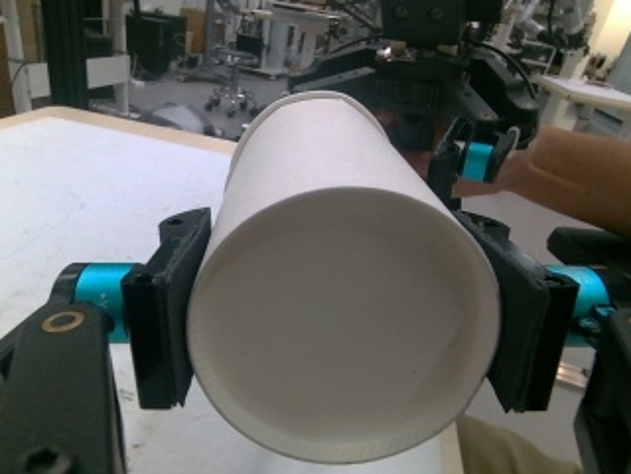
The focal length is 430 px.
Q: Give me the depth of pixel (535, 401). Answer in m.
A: About 0.079 m from the camera.
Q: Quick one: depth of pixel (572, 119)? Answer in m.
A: It's 3.570 m away.
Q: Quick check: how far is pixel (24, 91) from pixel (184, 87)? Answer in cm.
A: I'd say 187.5 cm.
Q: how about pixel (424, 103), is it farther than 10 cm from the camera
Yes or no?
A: Yes
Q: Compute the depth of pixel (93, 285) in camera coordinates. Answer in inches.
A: It's roughly 3.0 in from the lens.
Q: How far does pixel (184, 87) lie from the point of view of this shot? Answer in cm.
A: 361.3 cm.
